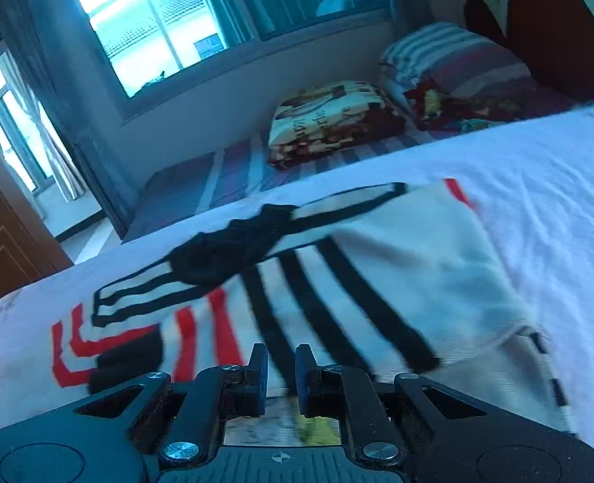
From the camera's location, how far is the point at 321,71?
5.115ft

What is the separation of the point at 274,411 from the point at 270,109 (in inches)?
64.92

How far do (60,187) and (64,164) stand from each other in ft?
0.886

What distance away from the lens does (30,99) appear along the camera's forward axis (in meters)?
2.571

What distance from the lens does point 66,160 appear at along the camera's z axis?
2974 millimetres

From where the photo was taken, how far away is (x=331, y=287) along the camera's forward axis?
274 millimetres

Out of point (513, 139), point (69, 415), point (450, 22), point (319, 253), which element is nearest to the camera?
point (69, 415)

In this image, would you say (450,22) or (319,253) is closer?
(319,253)

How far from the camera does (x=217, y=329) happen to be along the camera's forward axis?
27.2 centimetres

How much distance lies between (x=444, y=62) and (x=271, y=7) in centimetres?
100.2

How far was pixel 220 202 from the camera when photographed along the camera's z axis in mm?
1166

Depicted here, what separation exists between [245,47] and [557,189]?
164.3 centimetres

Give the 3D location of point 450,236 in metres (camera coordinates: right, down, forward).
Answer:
(0.132, -0.006, 0.270)

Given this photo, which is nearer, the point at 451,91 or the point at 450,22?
the point at 451,91

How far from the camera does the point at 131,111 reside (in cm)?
161.0

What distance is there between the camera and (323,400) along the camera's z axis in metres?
0.088

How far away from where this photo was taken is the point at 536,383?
15.0 centimetres

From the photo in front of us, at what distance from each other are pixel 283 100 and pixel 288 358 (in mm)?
1557

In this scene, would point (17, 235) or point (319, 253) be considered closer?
point (319, 253)

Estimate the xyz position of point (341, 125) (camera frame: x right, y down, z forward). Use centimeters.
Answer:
(15.2, -39.9, 111.2)

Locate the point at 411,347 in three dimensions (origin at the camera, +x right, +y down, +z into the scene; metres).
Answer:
(0.076, 0.068, 0.206)

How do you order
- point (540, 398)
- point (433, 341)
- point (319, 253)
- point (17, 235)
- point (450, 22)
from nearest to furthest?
point (540, 398) < point (433, 341) < point (319, 253) < point (450, 22) < point (17, 235)

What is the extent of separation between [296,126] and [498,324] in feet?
3.544
